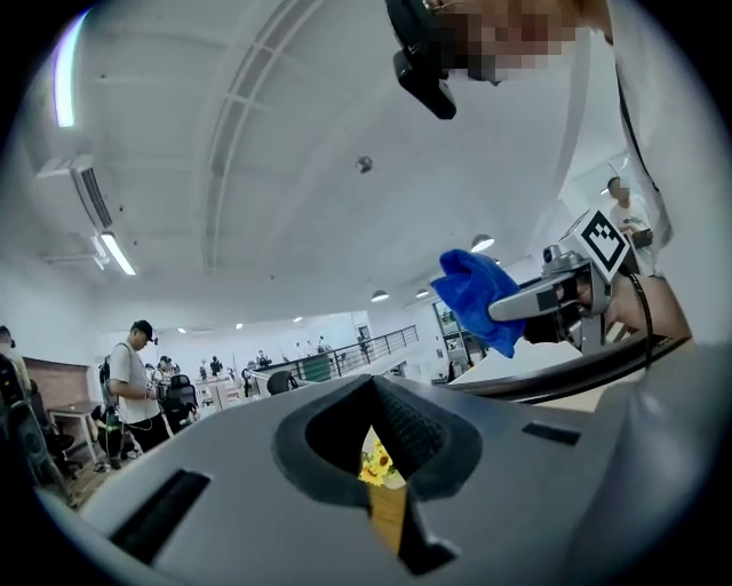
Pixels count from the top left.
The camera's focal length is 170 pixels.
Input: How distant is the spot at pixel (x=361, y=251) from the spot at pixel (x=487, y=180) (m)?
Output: around 3.21 m
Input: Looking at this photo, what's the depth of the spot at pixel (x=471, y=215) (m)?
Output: around 3.57 m
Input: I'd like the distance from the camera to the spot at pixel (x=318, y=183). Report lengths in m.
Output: around 2.44 m
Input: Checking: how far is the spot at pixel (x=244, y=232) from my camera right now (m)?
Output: around 2.81 m
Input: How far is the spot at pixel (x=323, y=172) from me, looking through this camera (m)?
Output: around 2.28 m
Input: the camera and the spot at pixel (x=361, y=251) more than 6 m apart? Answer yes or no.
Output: no
